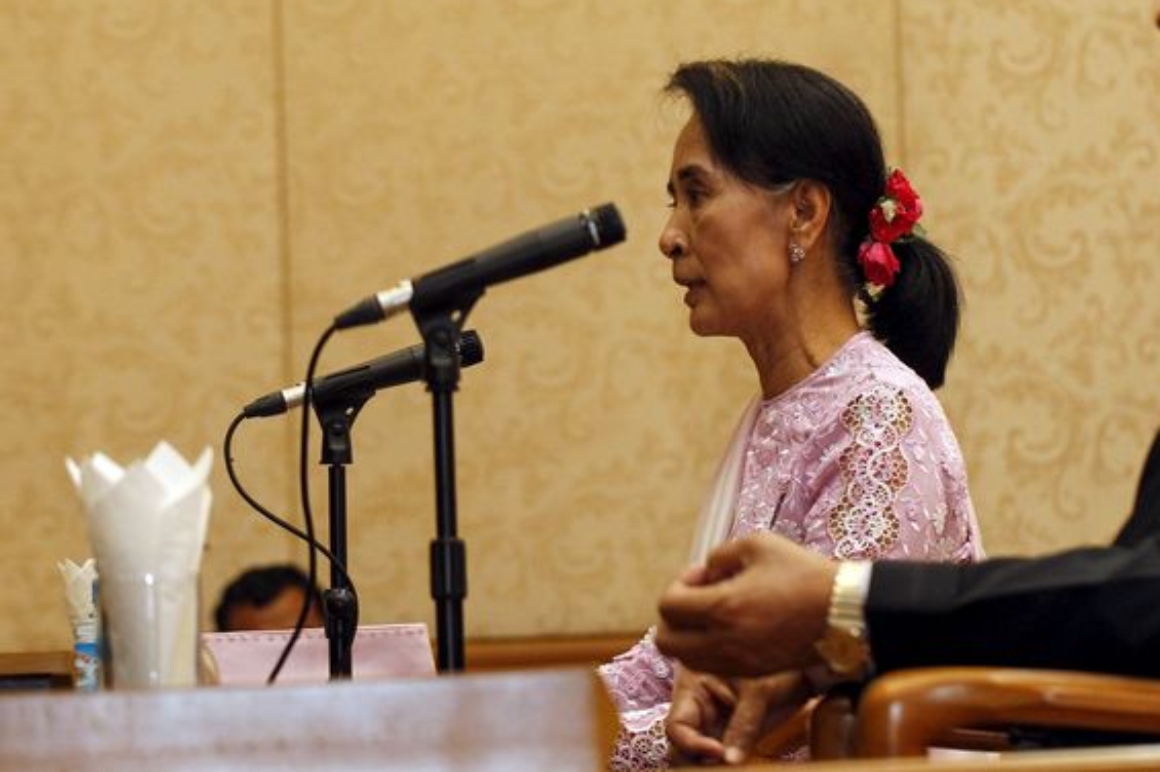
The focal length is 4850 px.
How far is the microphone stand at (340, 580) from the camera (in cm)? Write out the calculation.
Edge pixels: (338, 402), (338, 679)
True size parallel to the image plane ~ 31.2 cm
Apparent size = 679 - 402 = 277 px
Distance from the camera = focal length * true size / apparent size = 4850 * 31.2 / 277 = 546.3 cm
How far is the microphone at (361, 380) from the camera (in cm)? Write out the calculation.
Edge pixels: (246, 419), (482, 342)
True size parallel to the image plane ~ 27.6 cm
Apparent size = sqrt((482 - 246)**2 + (419 - 342)**2) = 248 px
Distance from the camera = focal length * true size / apparent size = 4850 * 27.6 / 248 = 539.8 cm
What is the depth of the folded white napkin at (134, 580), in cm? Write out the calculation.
Edge pixels: (152, 448), (194, 685)
True size parallel to the image plane ~ 18.7 cm
Apparent size = sqrt((194 - 152)**2 + (685 - 448)**2) = 241 px
Distance from the camera = focal length * true size / apparent size = 4850 * 18.7 / 241 = 376.3 cm
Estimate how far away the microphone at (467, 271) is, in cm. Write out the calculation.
Edge pixels: (341, 330), (622, 216)
True size parallel to the image plane ~ 27.5 cm
Apparent size = sqrt((622 - 341)**2 + (330 - 216)**2) = 303 px
Distance from the camera = focal length * true size / apparent size = 4850 * 27.5 / 303 = 440.2 cm
